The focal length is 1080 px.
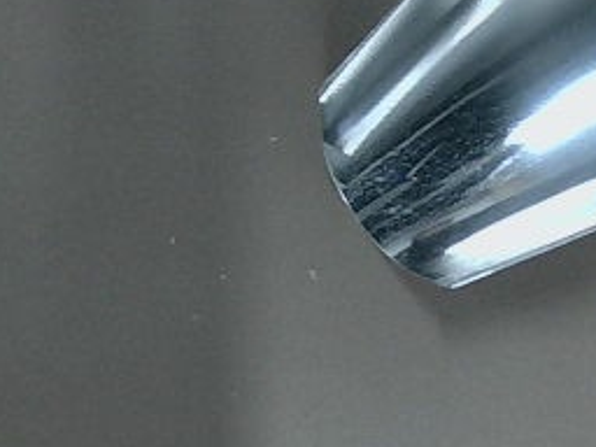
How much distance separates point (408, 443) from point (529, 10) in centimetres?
13.5

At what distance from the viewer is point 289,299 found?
333 millimetres

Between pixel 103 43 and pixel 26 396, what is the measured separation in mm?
110

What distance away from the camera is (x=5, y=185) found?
34.4cm

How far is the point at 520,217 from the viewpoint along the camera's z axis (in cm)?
30.8

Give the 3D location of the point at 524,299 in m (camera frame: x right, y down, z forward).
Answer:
(0.069, 0.023, 0.324)

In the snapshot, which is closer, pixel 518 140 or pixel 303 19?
pixel 518 140

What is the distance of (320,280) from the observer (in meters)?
0.332

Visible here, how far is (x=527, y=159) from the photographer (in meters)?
0.308

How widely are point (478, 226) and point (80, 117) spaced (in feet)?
0.409

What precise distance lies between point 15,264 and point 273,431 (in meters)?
0.093

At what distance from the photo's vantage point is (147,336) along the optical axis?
0.338 metres

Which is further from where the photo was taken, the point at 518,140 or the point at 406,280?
the point at 406,280

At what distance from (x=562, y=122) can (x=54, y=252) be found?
0.157 metres

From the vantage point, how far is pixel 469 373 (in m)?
0.326

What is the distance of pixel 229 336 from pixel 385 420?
0.054 meters

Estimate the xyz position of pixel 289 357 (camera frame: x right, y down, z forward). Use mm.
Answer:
(-2, 41, 333)

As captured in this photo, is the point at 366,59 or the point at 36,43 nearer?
the point at 366,59

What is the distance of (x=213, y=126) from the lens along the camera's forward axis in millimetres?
337

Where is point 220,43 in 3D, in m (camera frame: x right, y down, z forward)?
(-0.023, -0.054, 0.337)

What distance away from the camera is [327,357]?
33.1 centimetres
